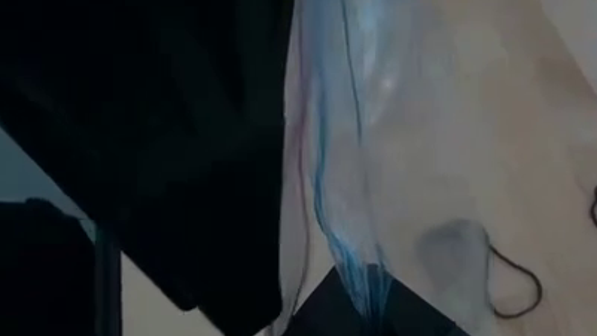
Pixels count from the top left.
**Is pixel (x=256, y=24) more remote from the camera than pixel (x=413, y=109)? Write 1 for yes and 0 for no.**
0

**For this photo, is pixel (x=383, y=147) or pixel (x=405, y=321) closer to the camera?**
pixel (x=405, y=321)

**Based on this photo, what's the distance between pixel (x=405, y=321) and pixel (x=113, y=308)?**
0.322 m

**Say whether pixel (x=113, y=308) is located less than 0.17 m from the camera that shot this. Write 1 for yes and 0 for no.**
0

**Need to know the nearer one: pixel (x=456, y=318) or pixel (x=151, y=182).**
pixel (x=151, y=182)

